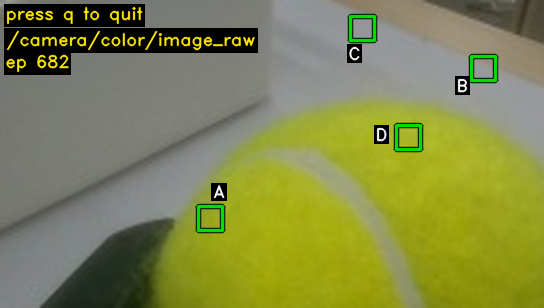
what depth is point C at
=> 0.416m
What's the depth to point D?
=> 0.073m
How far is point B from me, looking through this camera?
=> 0.367m
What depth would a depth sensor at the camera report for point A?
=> 0.075m
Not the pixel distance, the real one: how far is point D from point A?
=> 0.027m
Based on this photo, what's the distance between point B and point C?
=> 0.092m
